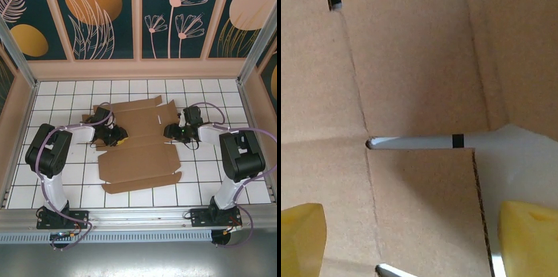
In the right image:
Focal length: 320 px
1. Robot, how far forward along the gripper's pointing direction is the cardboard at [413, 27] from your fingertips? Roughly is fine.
Around 4 cm forward.
